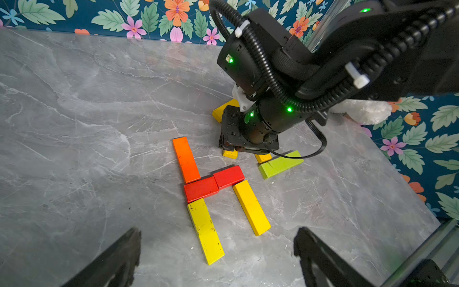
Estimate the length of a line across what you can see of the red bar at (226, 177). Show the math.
Physical span ≈ 5.7 cm
Opposite edges: (216, 182), (242, 172)
Span in pixels = √((242 − 216)² + (182 − 172)²) = 28 px
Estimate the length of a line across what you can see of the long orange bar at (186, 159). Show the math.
Physical span ≈ 8.8 cm
Opposite edges: (179, 138), (193, 181)
Span in pixels = √((193 − 179)² + (181 − 138)²) = 45 px
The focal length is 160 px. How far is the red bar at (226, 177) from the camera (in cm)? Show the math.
Distance = focal length × physical span ÷ span in pixels = 160 × 5.7 ÷ 28 = 32.6 cm
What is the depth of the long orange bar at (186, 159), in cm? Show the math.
Distance = focal length × physical span ÷ span in pixels = 160 × 8.8 ÷ 45 = 31.3 cm
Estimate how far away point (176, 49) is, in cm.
49.1
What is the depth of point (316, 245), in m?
0.078
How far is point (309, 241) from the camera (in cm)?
8.3
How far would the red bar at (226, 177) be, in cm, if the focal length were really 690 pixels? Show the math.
Distance = focal length × physical span ÷ span in pixels = 690 × 5.7 ÷ 28 = 140.5 cm
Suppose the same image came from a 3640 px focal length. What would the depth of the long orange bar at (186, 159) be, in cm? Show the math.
Distance = focal length × physical span ÷ span in pixels = 3640 × 8.8 ÷ 45 = 711.8 cm
